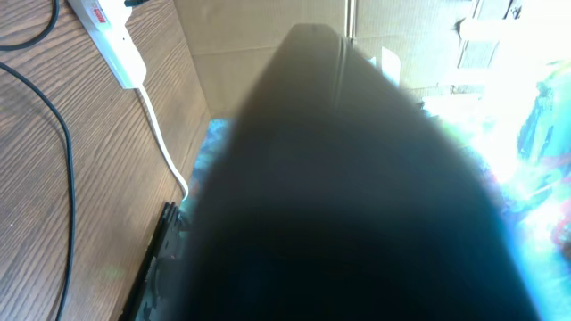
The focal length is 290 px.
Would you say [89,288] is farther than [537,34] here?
No

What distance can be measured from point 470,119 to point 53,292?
110.8cm

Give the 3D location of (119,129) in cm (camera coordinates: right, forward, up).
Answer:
(-26.7, 46.0, 5.0)

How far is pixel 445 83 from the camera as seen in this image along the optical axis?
0.854 metres

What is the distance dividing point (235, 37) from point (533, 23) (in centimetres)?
77.3

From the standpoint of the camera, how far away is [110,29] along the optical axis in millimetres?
405

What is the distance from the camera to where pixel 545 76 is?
2.788ft

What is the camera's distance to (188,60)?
771 millimetres

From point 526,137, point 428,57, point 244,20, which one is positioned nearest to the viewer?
point 244,20

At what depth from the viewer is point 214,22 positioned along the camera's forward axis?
73.8cm

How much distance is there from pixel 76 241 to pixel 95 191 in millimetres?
71

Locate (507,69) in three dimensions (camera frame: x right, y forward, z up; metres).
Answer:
(0.641, 0.831, 0.265)

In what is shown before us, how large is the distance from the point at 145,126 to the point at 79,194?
199mm

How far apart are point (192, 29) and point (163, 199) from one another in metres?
0.450

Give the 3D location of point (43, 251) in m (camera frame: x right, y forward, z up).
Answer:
(-0.267, 0.315, -0.099)

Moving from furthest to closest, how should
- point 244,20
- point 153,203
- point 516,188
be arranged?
1. point 516,188
2. point 244,20
3. point 153,203

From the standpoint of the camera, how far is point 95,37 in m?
0.411

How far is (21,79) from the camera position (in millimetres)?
302

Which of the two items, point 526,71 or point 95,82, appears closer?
point 95,82

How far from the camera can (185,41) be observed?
753 mm

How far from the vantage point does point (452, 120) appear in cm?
94.8

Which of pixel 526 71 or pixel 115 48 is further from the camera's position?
pixel 526 71

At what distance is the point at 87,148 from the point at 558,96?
1252 millimetres
